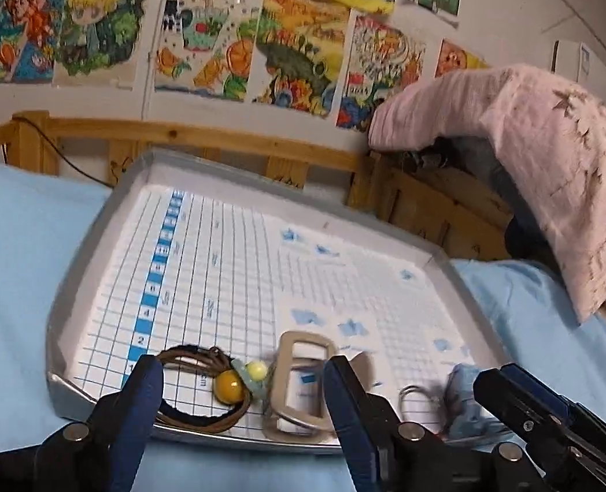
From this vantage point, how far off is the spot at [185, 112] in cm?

The depth is 91.1 cm.

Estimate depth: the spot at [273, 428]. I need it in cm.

I'd say 15.4 cm.

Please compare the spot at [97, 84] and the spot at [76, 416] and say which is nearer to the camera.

The spot at [76, 416] is the nearer one.

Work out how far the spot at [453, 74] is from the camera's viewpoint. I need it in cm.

It's 68.5 cm away.

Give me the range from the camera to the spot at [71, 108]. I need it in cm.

It's 80.7 cm away.

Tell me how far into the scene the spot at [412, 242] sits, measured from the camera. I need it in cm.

Roughly 41.0 cm from the viewpoint.

